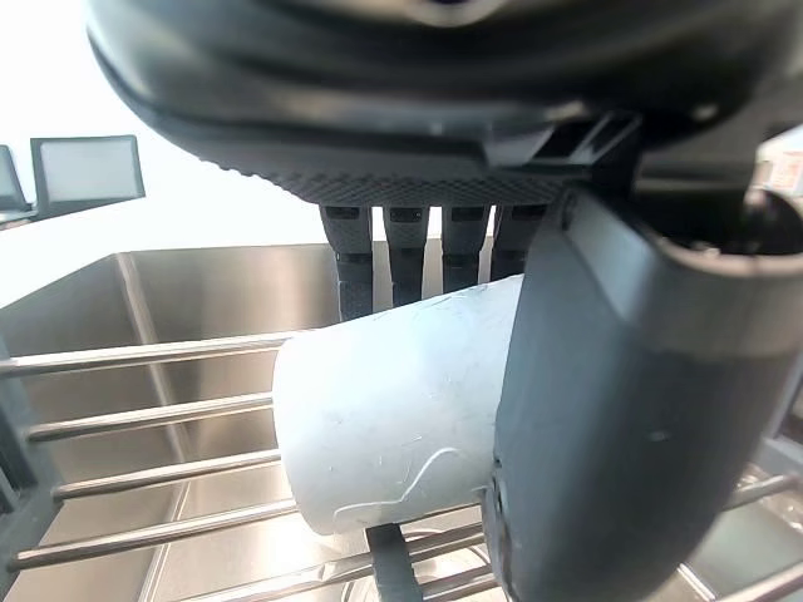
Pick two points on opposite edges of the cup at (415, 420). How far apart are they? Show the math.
True size ≈ 5.1 cm
Endpoints: (386, 311), (440, 511)
Apparent size = √((440 − 386)² + (511 − 311)²) = 207 px
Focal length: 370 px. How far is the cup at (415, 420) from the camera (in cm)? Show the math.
Distance = focal length × true size / apparent size = 370 × 5.1 / 207 = 9.1 cm
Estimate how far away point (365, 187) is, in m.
0.069
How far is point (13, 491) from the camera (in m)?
0.128
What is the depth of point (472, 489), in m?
0.090
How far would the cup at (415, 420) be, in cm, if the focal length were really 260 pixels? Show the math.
Distance = focal length × true size / apparent size = 260 × 5.1 / 207 = 6.4 cm
